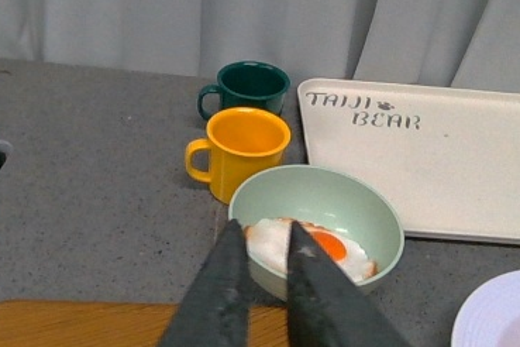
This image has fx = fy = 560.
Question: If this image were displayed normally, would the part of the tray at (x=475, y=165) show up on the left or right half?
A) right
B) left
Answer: A) right

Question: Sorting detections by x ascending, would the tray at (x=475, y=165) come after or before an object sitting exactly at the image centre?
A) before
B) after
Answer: B) after

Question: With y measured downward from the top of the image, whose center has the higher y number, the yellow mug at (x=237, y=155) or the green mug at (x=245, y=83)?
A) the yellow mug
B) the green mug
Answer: A) the yellow mug

